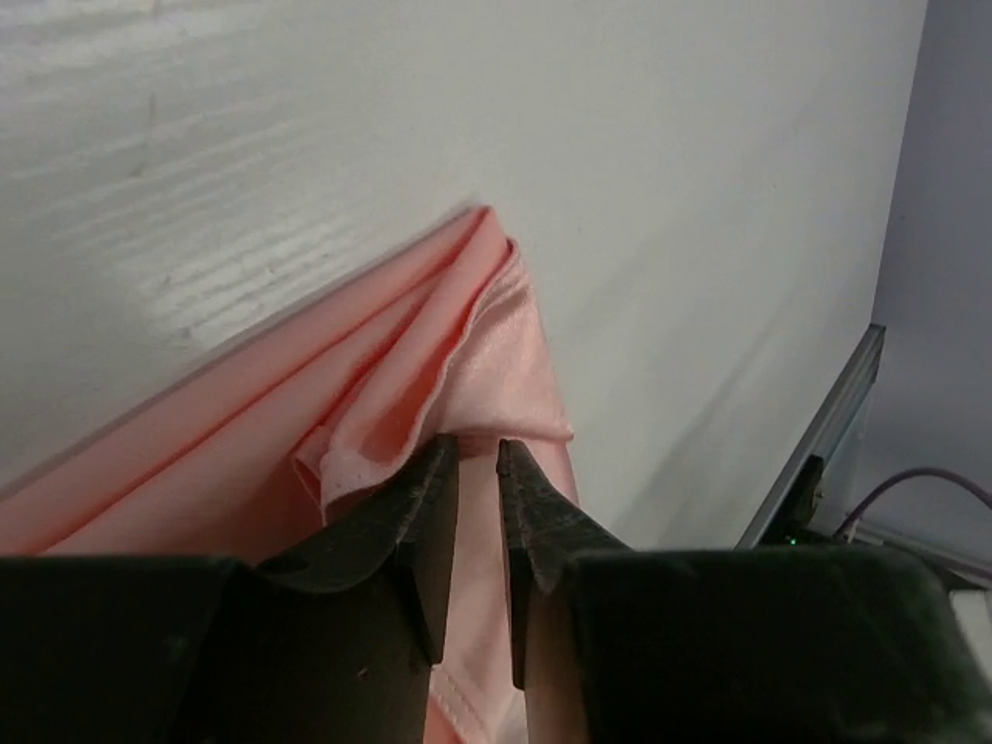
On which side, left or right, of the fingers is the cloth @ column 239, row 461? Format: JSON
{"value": "left"}
